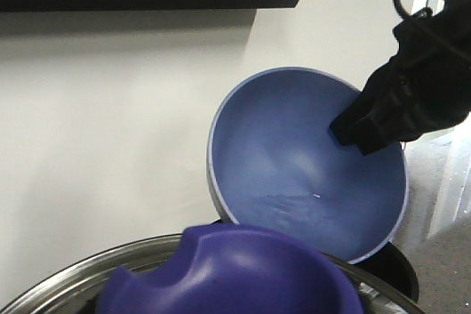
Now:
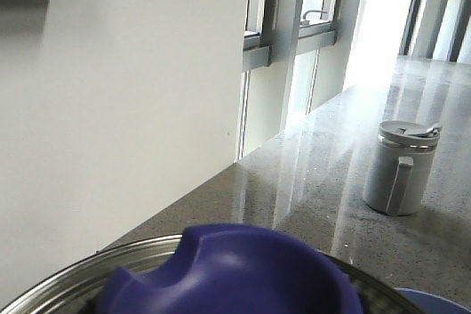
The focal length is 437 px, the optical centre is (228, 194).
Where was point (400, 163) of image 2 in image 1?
out of view
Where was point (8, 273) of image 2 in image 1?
[205, 206]
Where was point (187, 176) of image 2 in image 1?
hidden
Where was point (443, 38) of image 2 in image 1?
out of view
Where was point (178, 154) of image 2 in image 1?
hidden
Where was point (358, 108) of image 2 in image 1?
out of view
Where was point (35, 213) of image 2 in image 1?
hidden
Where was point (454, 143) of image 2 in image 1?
out of view
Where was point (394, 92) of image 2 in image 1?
out of view
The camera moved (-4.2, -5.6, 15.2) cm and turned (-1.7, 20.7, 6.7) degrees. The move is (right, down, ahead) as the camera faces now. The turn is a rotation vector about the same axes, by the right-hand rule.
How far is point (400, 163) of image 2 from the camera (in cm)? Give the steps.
In image 1: out of view, so can't triangulate
Depth ≈ 60.1 cm
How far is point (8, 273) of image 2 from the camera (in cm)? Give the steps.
In image 1: (205, 206)
Lens distortion: small
Without the rotation = (205, 206) rotated by (1.7, -20.7, -6.7) degrees = (37, 206)
Parallax in y = 206 − 273 = -67 px
Pixels from centre = 206 − 194 = 12 px
Depth = (focal length × move down − pixels from centre × move ahead) / parallax = (437 × (-5.6) − 12 × 15.2) / (-67) = (-2447.2 − 182.4) / (-67) = -2629.6 / (-67) = 39.2 cm
